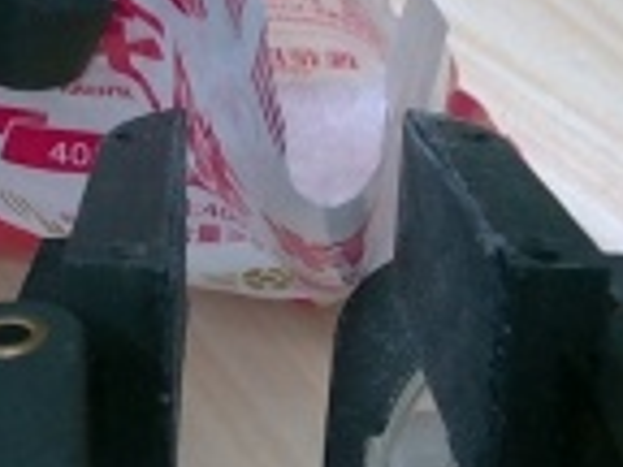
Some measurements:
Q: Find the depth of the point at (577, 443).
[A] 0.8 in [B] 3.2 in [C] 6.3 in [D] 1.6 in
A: [B] 3.2 in
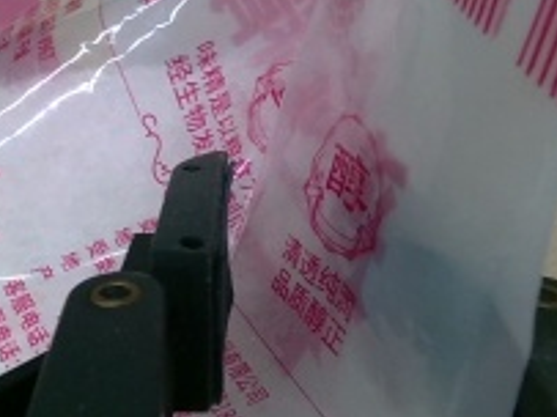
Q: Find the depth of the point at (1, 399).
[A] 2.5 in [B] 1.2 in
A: [A] 2.5 in
